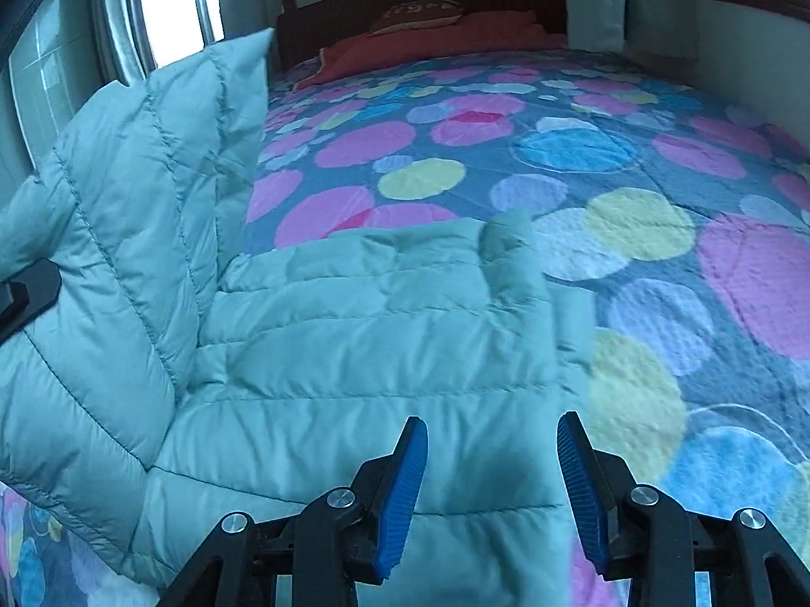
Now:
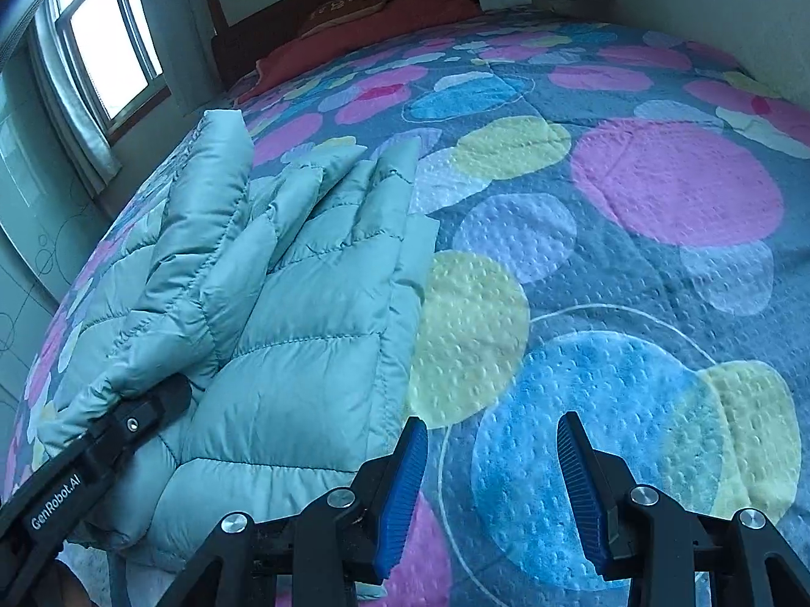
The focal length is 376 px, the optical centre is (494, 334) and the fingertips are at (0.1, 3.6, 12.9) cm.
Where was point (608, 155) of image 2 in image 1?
[728, 253]
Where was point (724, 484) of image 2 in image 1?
[806, 550]
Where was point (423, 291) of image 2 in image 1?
[590, 369]
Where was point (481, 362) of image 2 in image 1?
[647, 446]
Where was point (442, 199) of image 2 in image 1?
[587, 268]
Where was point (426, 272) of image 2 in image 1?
[592, 352]
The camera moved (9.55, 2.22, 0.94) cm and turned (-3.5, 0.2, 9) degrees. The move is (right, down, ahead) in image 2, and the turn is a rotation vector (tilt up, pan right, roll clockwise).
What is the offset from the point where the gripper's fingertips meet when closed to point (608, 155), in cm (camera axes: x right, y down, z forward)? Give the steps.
Match in image 1: (728, 253)
Lens distortion: too large to triangulate
Depth ≈ 25.5 cm
Right of the camera ≈ 8.7 cm
Down from the camera ≈ -13.8 cm
Offset = (right, down, depth) - fingertips = (8.7, -13.8, 25.5) - (0.1, 3.6, 12.9) = (8.6, -17.4, 12.6) cm
Would the fingertips close on that exact spot? no
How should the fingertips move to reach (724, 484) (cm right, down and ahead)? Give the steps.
Match in image 1: (806, 550)
Lens distortion: too large to triangulate
Depth ≈ 12.5 cm
Right of the camera ≈ 9.5 cm
Down from the camera ≈ 6.2 cm
Offset = (right, down, depth) - fingertips = (9.5, 6.2, 12.5) - (0.1, 3.6, 12.9) = (9.4, 2.6, -0.4) cm
Would the fingertips close on that exact spot? no
